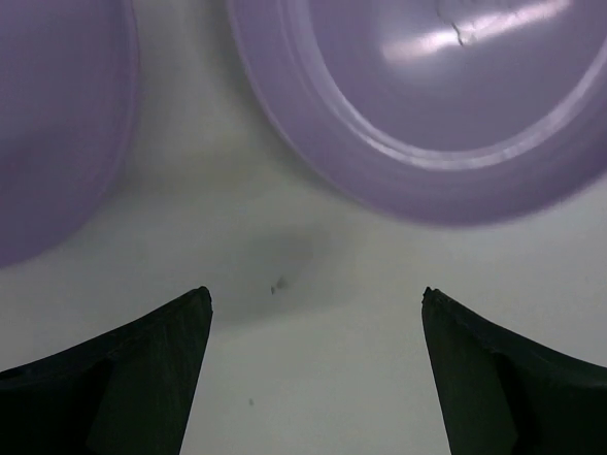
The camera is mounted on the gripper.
Q: In which direction and by how much should the end effector translate sideways to align with the plate near (461, 112) in mm? Roughly is fine. Tell me briefly.
A: Just about 67 millimeters right.
Q: Find the depth of the plate near (461, 112). Give it in mm. Roughly is fine. Tell me briefly.
A: Somewhere near 189 millimeters.
